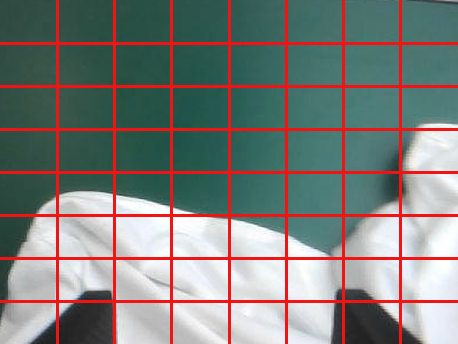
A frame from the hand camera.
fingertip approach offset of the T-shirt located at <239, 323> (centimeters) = 17
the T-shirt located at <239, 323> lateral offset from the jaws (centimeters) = 1 to the right
